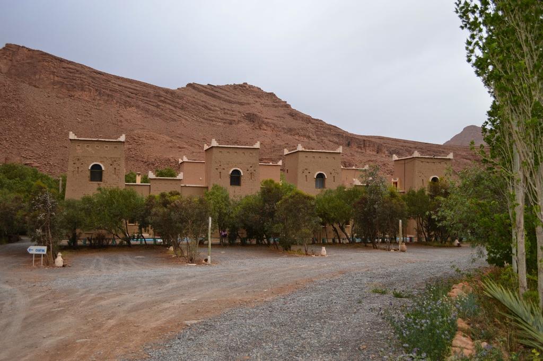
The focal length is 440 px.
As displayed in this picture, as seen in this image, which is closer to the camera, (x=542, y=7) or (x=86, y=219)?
(x=542, y=7)

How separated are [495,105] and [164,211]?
18004 mm

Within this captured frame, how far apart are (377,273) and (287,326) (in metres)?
6.56

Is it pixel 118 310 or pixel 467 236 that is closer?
pixel 118 310

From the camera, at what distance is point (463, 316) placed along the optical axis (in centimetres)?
604

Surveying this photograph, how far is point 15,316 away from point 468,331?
8.56 meters

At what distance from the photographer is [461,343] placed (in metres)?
5.24

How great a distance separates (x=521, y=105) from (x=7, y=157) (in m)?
88.3

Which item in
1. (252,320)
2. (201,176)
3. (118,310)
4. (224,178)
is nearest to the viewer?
(252,320)

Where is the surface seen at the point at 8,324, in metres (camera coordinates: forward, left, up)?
(8.45, 5.06, -2.76)

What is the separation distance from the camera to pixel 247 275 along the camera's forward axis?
14.7m

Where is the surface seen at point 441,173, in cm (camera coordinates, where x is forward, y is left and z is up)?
(3816, -1480, 60)

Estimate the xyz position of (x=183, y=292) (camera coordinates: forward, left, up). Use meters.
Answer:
(11.36, 2.28, -2.89)

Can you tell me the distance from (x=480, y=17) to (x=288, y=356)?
5.57 meters

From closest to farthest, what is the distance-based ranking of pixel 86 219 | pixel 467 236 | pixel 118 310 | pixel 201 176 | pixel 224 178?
pixel 118 310
pixel 467 236
pixel 86 219
pixel 224 178
pixel 201 176

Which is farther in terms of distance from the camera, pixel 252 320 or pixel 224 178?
pixel 224 178

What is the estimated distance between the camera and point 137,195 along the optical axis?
94.6 feet

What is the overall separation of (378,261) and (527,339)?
13.6 meters

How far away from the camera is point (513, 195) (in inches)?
237

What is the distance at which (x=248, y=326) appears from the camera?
7.45 meters

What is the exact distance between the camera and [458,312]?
618 cm

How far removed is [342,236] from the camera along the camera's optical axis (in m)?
36.7

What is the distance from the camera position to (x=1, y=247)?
93.6 feet
